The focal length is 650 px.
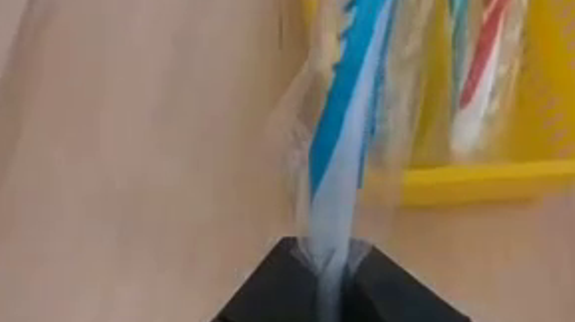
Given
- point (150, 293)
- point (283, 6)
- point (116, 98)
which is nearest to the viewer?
point (150, 293)

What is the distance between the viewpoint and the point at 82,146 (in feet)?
0.80

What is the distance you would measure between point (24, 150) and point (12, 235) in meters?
0.03

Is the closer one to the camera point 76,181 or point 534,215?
point 76,181

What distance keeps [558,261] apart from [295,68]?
0.426 ft

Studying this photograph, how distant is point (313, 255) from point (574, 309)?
19.1 cm

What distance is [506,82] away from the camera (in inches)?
9.37

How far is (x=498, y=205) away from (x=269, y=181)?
0.302 feet

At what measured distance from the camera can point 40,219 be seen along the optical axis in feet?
0.75

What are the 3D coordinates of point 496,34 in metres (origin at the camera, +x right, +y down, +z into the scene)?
(0.076, -0.046, 0.236)

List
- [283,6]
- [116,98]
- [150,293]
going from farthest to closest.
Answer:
[283,6] → [116,98] → [150,293]

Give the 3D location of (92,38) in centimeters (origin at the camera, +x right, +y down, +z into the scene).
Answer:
(-8.1, -5.1, 26.5)

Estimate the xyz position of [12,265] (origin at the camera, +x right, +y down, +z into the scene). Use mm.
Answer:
(-95, 36, 222)

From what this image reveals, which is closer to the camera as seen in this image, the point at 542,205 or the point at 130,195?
the point at 130,195

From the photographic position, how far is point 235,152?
25.3 centimetres

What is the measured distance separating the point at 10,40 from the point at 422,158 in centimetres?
17.0

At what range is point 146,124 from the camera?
0.25 m

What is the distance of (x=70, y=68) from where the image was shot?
25.8 cm

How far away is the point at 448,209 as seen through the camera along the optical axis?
0.839 ft

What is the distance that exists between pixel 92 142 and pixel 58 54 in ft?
0.14

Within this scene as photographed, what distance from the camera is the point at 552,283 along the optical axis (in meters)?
0.25

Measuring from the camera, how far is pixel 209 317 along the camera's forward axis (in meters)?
0.22
